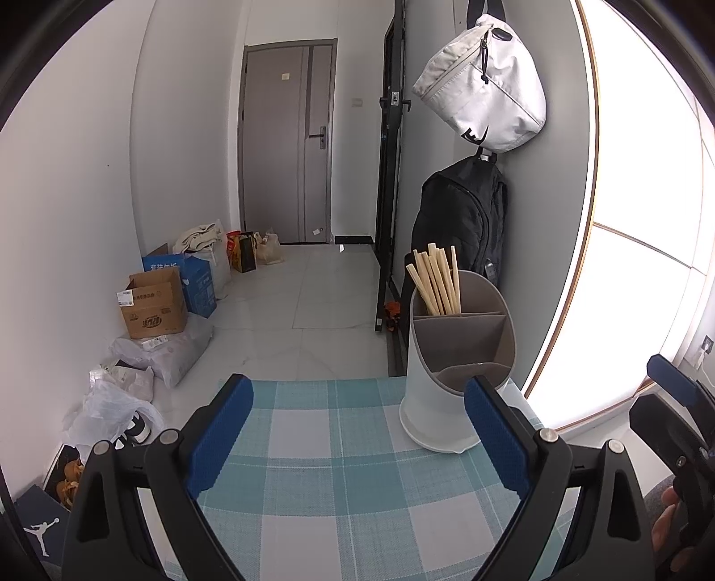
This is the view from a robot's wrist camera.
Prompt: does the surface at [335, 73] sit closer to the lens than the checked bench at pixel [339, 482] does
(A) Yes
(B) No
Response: (B)

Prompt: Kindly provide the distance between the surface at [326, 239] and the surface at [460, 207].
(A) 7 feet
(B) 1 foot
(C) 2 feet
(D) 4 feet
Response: (A)

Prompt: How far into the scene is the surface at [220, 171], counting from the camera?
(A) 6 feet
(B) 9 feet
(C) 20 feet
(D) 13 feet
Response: (A)

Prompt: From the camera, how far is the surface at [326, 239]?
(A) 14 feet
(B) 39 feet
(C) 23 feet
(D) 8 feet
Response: (D)

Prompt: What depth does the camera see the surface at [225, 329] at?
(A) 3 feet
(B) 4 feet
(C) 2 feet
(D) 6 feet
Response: (B)

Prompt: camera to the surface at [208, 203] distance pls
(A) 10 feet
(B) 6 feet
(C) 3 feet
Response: (B)

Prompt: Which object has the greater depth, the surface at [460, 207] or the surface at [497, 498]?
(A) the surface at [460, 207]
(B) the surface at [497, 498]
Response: (A)

